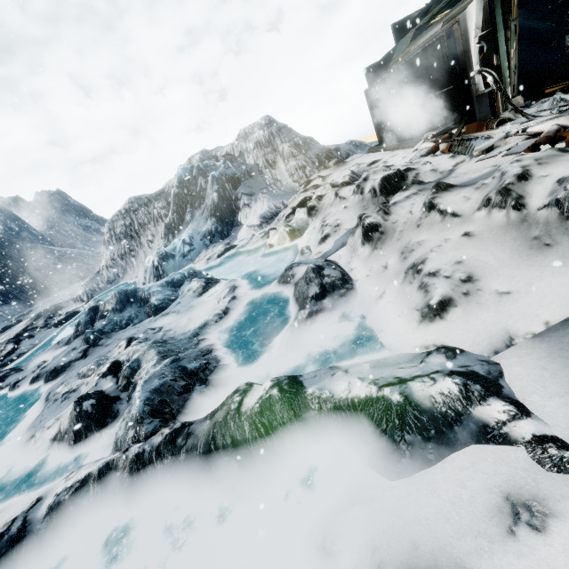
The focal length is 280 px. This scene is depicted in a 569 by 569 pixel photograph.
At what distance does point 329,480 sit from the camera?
2.97 metres

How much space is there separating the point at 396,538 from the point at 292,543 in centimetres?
100

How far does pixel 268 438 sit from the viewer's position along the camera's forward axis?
3.43 meters

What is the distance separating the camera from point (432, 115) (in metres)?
10.3

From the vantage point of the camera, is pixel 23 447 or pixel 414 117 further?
pixel 414 117

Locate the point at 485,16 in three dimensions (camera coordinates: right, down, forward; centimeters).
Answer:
(491, -653, 693)

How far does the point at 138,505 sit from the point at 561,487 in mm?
4329

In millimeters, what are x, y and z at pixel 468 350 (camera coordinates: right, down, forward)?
(2066, 745, 3201)

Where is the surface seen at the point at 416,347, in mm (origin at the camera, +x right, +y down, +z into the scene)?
(1687, 801, 3635)

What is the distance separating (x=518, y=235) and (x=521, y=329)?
1391 mm

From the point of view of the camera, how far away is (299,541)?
262 cm

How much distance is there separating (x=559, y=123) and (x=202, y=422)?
817cm

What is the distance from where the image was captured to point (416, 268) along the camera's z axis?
14.4 ft

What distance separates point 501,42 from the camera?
6.89 metres

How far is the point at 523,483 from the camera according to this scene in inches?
80.2

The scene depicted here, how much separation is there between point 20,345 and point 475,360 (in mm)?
19170

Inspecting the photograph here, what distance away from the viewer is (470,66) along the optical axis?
294 inches

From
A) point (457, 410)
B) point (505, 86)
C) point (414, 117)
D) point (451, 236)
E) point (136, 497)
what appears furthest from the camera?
point (414, 117)

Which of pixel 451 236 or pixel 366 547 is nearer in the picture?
pixel 366 547

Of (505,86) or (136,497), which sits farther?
(505,86)

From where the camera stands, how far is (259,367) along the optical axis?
4.95m

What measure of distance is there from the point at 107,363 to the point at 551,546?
7.97 m

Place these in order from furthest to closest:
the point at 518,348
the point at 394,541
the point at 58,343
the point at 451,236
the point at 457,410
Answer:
the point at 58,343 → the point at 451,236 → the point at 518,348 → the point at 457,410 → the point at 394,541
